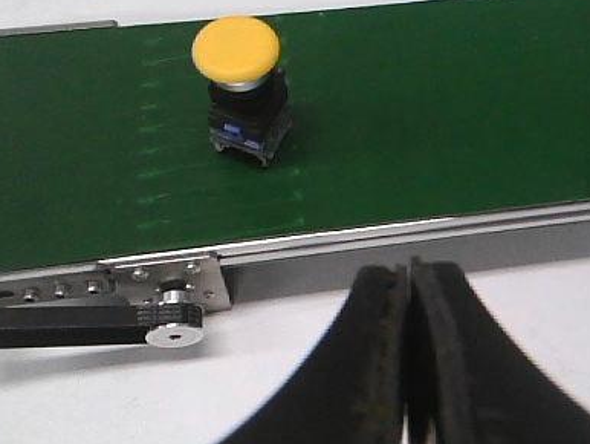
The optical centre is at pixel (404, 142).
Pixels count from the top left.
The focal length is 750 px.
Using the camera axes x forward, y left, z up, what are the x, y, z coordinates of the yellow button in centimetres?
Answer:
(33.5, 7.5, 4.1)
